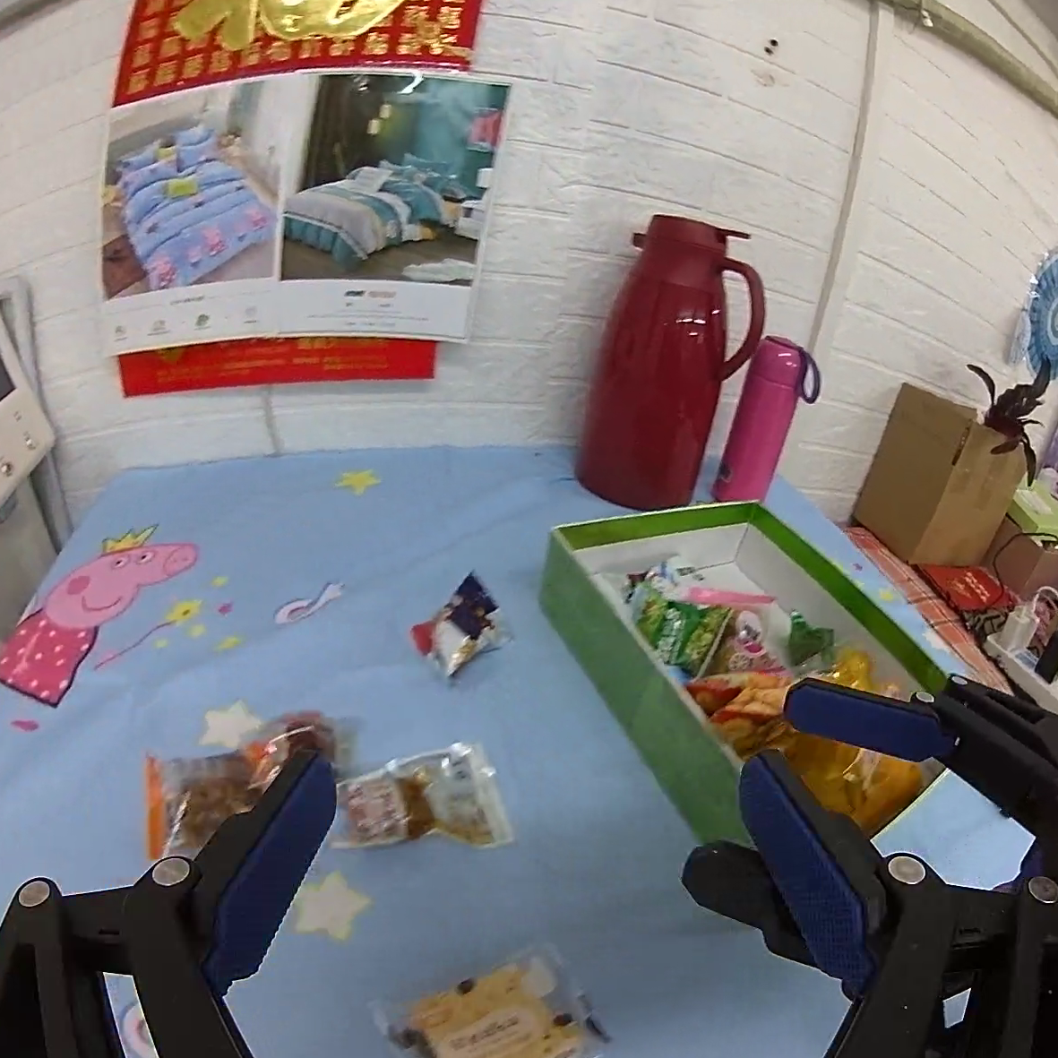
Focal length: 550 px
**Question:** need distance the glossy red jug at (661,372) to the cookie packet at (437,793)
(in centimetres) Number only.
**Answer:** 41.9

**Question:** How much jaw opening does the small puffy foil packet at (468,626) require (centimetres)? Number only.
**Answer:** 3.8

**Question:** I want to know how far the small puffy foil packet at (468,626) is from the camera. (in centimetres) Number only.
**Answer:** 34.6

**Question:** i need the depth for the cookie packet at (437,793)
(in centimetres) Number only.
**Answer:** 28.2

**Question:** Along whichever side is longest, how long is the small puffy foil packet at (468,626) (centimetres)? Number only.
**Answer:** 5.6

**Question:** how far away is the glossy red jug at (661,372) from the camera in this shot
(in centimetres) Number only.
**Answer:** 48.5

